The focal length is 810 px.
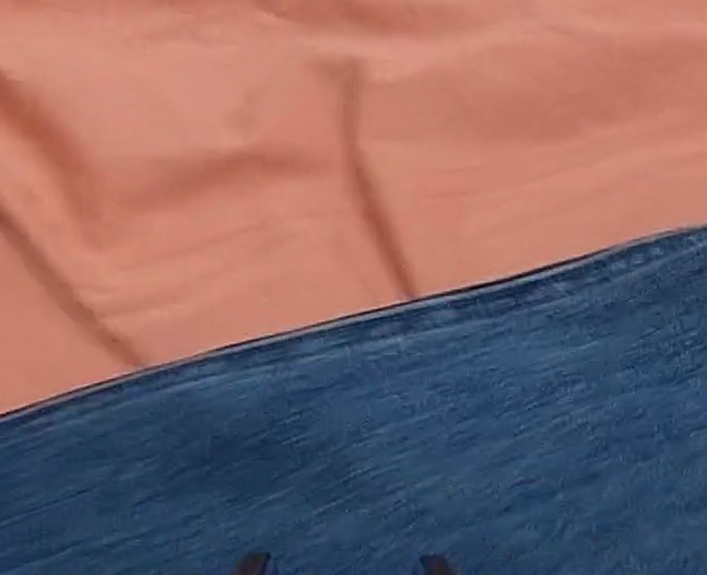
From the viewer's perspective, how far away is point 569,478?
0.207 meters

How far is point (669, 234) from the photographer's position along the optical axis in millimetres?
257

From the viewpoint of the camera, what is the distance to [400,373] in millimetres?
242

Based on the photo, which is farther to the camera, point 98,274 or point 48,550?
point 98,274

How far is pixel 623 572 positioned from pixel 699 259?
11.1 centimetres

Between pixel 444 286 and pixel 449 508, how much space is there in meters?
0.078

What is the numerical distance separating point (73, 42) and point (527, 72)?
241 millimetres

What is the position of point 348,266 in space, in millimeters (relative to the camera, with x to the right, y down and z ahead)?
(-2, -7, 274)

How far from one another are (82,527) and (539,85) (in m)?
0.237

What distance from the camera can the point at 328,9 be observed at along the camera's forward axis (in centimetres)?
39.0

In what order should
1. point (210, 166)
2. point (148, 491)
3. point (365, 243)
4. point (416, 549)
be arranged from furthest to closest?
point (210, 166)
point (365, 243)
point (148, 491)
point (416, 549)

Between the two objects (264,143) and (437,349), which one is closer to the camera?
(437,349)

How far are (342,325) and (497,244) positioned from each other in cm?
5.9

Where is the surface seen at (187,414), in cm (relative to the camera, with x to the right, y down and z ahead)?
(-5.1, 3.8, 24.3)

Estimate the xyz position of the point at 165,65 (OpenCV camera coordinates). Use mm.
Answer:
(-90, -108, 377)

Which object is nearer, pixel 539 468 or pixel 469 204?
pixel 539 468

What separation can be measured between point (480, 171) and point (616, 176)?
0.164ft

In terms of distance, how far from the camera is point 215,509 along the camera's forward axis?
221 mm

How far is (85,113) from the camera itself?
35.2 centimetres

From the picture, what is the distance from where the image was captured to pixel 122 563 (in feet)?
0.695

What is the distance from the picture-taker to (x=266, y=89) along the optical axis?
0.349m

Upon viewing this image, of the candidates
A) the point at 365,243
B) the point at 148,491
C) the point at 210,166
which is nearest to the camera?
the point at 148,491

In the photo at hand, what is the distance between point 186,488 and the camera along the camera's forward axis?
0.227m
